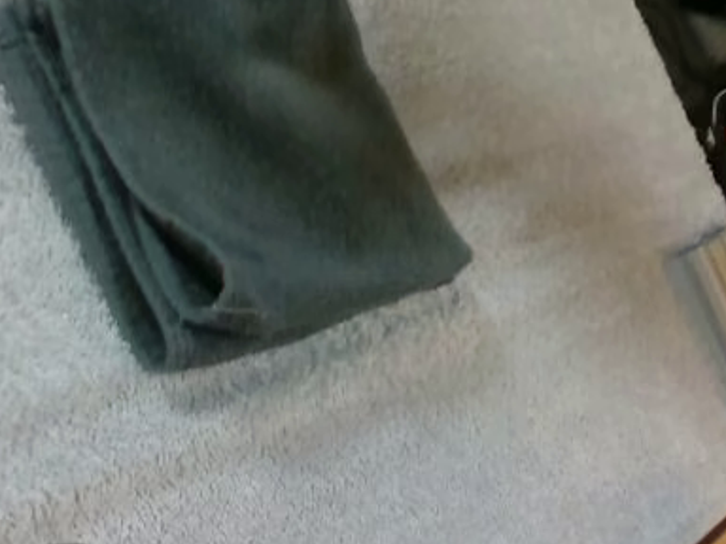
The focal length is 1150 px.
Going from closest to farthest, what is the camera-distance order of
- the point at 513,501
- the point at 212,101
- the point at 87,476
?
the point at 87,476 → the point at 212,101 → the point at 513,501

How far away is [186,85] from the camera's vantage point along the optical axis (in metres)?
0.39

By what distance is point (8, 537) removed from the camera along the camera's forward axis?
314 mm

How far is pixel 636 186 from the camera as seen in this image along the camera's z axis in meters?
0.60

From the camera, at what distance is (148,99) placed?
1.245ft

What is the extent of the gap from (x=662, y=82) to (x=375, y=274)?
12.59 inches

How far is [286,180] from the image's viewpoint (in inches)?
15.81

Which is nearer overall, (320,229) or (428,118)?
(320,229)

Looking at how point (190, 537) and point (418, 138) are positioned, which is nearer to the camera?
point (190, 537)

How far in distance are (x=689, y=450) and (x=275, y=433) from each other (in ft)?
0.81

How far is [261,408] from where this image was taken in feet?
1.27

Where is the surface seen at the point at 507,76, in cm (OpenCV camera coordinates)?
(6.9, -9.3, 55.4)

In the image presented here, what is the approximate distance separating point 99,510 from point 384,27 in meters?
0.26

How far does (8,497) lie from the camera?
0.32m

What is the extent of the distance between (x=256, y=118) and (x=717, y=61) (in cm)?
99.1

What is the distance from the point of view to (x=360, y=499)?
405mm

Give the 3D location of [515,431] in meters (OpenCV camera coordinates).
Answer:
(0.063, 0.066, 0.471)

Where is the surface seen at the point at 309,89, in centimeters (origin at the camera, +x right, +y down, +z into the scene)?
(-2.0, -6.6, 42.2)

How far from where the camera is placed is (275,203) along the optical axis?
1.303ft

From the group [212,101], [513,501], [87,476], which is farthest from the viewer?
[513,501]

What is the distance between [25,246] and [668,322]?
34.3 centimetres

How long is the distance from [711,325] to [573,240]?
0.10 m

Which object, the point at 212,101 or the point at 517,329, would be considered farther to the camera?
the point at 517,329
